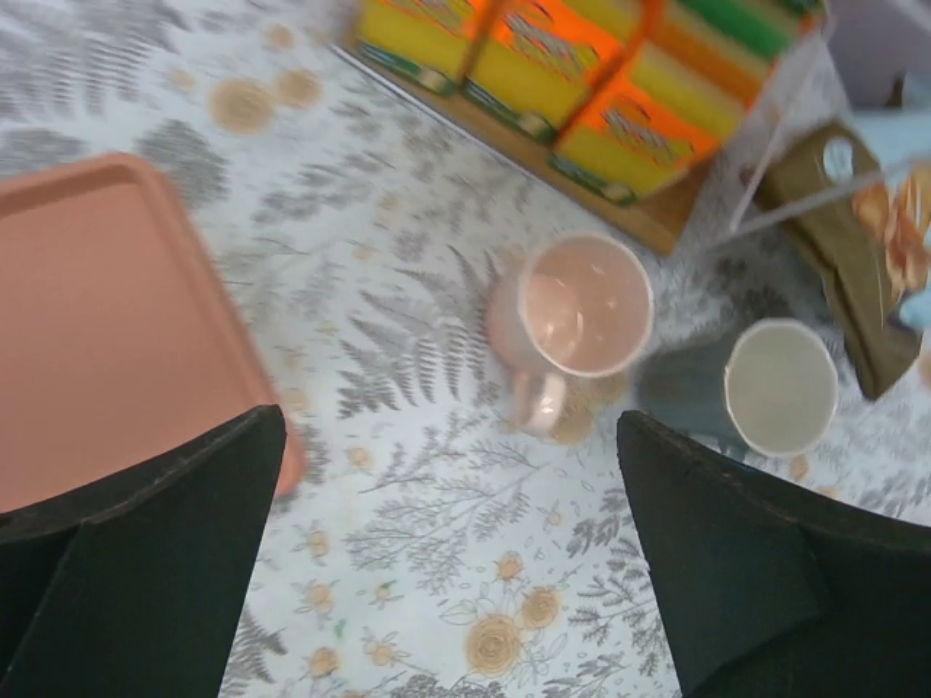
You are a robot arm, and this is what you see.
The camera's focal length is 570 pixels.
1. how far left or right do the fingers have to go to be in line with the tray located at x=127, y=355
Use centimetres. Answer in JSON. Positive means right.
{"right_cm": -19.8}
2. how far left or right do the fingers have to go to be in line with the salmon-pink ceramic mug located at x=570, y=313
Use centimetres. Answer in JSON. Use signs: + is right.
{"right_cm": 8.6}
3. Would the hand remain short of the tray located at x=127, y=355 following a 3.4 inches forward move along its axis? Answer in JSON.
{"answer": true}
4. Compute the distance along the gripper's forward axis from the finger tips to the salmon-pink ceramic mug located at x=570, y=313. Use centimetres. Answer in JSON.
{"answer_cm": 21.1}
